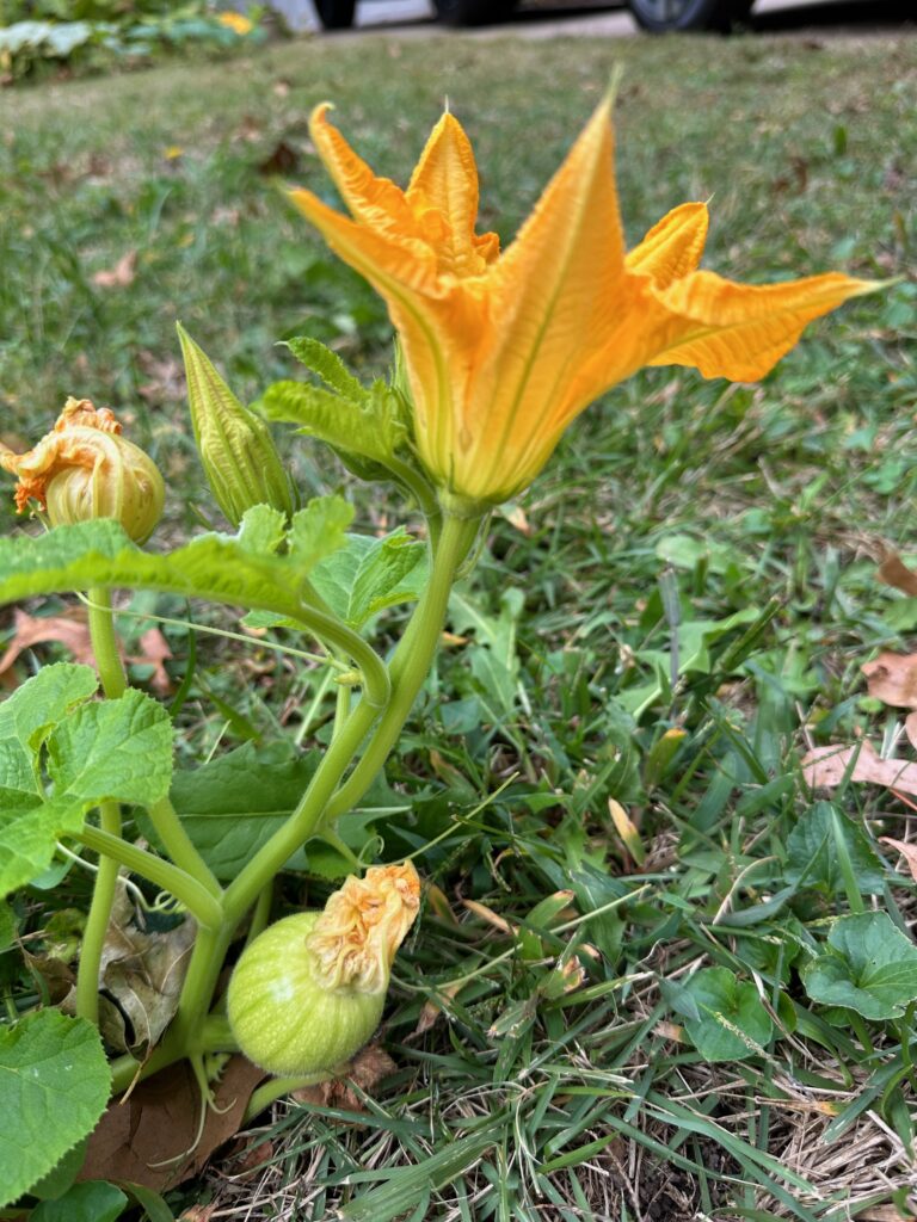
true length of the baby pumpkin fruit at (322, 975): 6.8 cm.
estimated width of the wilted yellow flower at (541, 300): 12.8 cm.
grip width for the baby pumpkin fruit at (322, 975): 3.9 cm.
